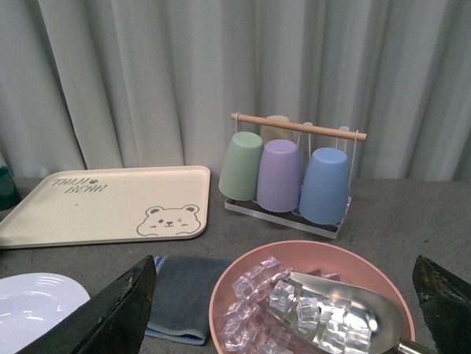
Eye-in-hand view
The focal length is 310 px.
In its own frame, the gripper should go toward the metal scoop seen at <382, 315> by 118 mm right and 186 mm down.
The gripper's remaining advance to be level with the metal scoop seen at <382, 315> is 128 mm.
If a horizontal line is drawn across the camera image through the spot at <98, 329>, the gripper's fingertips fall above it.
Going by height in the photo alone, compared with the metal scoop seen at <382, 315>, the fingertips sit higher.
